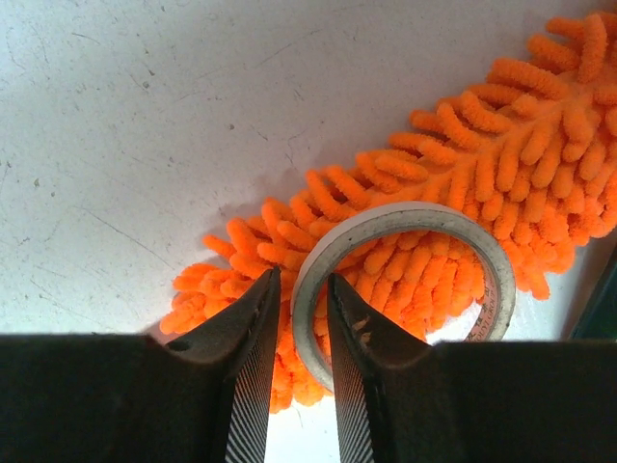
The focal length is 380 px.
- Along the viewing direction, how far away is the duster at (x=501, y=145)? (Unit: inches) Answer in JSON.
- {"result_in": 5.9}
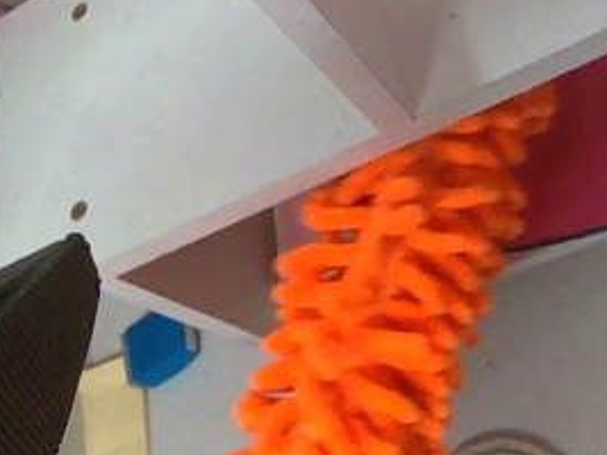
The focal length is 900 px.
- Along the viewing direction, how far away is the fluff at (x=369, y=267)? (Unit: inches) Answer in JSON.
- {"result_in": 11.6}
